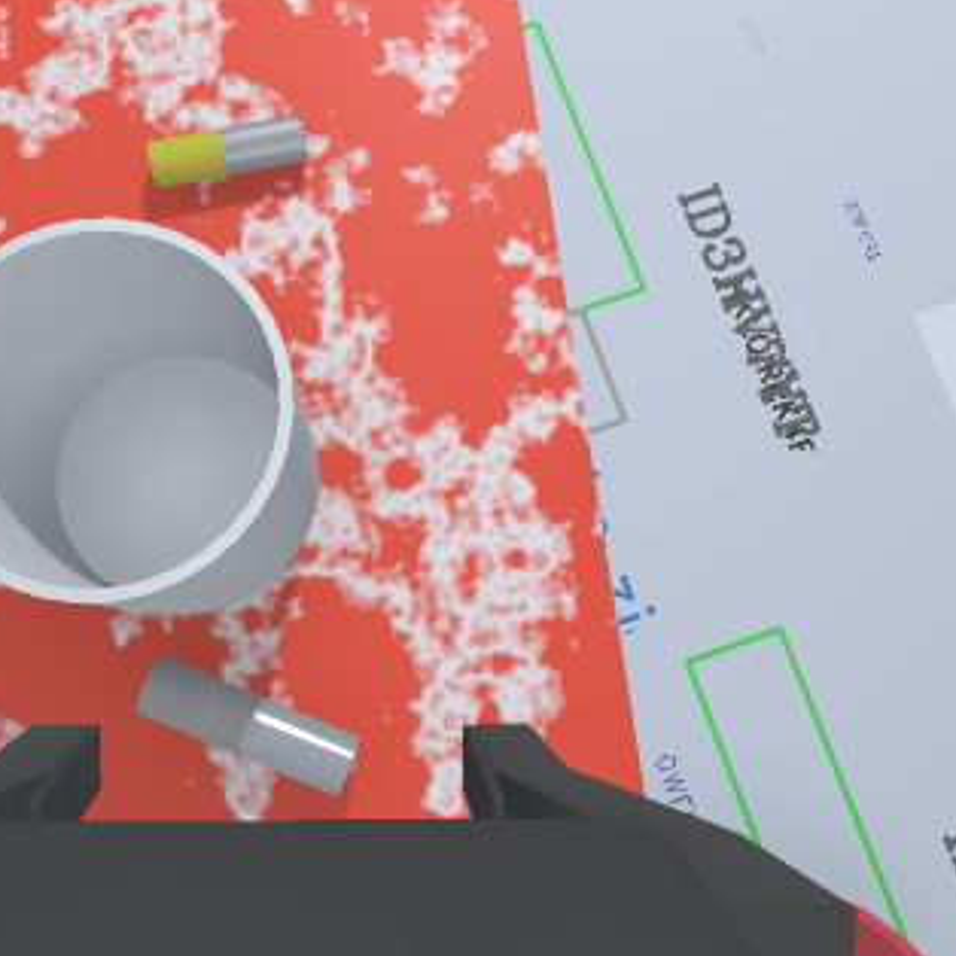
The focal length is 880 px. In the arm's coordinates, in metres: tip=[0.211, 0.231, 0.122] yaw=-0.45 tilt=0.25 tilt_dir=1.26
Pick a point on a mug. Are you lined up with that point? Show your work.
Mug: at (105, 421)
Where the gripper would land: (324, 703)
Gap right in the image: about -0.070 m
Gap up in the image: about 0.088 m
Image right, in the arm's axes = (cos(yaw), sin(yaw)) = (cos(-0.45), sin(-0.45)) = (0.900, -0.435)
Image up, in the arm's axes = (-sin(yaw), cos(yaw)) = (0.435, 0.900)
Move = gap right * image right + gap up * image up = -0.070 * (0.900, -0.435) + 0.088 * (0.435, 0.900) = (-0.025, 0.110) m
Target = tip + move = (0.211, 0.231) + (-0.025, 0.110) = (0.186, 0.341) m
Length of the move = sqrt((-0.025)^2 + 0.110^2) = 0.113 m
Lined up (within 0.02 m)? 0.113 >= 0.02, so no
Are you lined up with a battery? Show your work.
Battery: at (248, 726)
Where the gripper would land: (324, 703)
Gap right in the image: about -0.021 m
Gap up in the image: about -0.006 m
Image right, in the arm's axes = (cos(yaw), sin(yaw)) = (cos(-0.45), sin(-0.45)) = (0.900, -0.435)
Image up, in the arm's axes = (-sin(yaw), cos(yaw)) = (0.435, 0.900)
Move = gap right * image right + gap up * image up = -0.021 * (0.900, -0.435) + (-0.006) * (0.435, 0.900) = (-0.022, 0.004) m
Target = tip + move = (0.211, 0.231) + (-0.022, 0.004) = (0.189, 0.235) m
Length of the move = sqrt((-0.022)^2 + 0.004^2) = 0.022 m
Lined up (within 0.02 m)? 0.022 >= 0.02, so no
